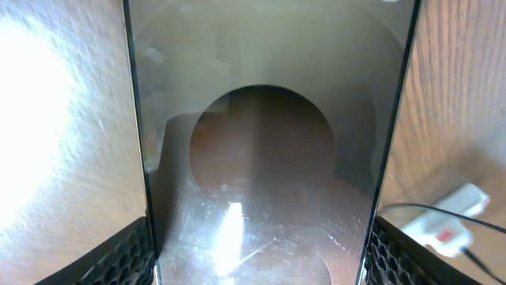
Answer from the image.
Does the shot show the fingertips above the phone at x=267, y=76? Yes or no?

No.

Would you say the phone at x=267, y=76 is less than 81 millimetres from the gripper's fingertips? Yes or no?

Yes.

